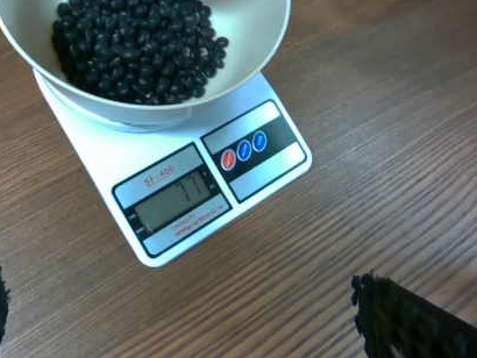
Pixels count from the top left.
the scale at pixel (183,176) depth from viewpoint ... 26.6 cm.
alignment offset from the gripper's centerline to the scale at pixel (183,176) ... 0.5 cm to the left, 5.5 cm down.
